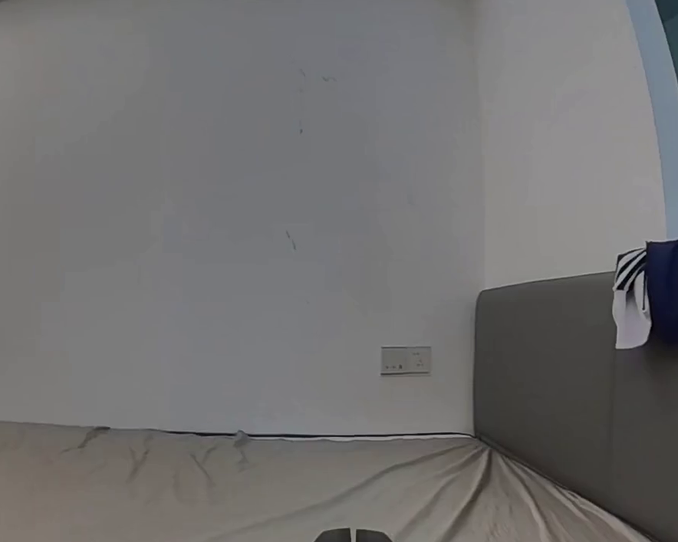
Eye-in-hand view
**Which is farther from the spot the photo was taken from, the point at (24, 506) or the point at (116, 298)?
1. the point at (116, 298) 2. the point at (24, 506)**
1.

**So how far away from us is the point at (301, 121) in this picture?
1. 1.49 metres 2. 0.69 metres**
1.

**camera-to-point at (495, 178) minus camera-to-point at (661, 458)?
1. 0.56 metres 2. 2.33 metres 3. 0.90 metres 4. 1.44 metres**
3.

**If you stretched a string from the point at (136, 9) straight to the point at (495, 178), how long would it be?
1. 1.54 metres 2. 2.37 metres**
1.

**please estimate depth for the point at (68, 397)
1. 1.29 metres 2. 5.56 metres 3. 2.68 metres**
1.

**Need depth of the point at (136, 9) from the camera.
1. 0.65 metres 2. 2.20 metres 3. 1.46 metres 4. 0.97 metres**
3.

